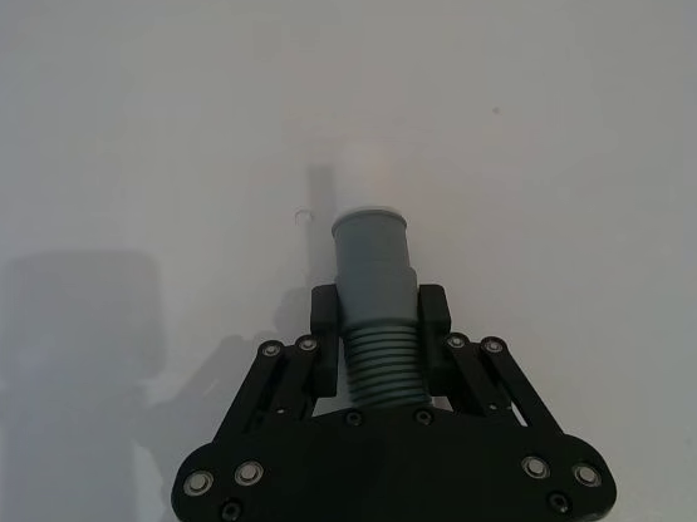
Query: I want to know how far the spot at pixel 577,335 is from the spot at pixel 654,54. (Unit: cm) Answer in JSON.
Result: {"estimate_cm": 14.8}
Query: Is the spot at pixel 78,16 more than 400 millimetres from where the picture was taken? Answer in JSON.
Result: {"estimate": false}
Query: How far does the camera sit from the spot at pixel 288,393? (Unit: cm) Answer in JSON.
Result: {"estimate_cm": 13.2}
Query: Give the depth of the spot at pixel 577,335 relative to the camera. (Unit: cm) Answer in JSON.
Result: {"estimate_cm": 17.4}
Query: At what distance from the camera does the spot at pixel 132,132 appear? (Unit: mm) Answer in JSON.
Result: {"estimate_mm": 198}
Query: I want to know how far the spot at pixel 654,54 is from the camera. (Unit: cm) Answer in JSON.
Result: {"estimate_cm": 22.4}
